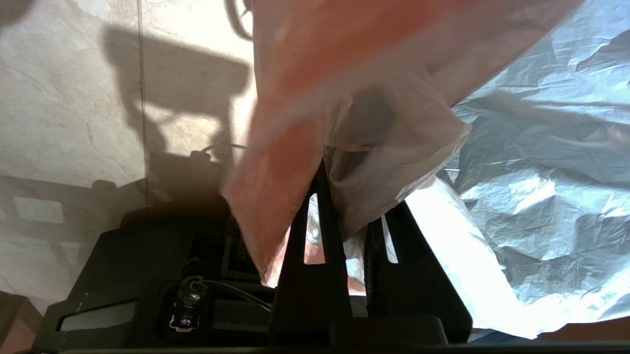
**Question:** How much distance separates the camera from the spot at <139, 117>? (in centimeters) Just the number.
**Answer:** 40.0

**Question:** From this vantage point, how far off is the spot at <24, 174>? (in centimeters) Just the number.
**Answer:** 46.5

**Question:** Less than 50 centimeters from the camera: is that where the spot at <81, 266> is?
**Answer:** No

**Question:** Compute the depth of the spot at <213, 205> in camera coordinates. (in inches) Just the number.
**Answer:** 20.9

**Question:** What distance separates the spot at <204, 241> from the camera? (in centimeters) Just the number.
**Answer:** 45.4

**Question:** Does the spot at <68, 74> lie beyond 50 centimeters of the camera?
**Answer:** No

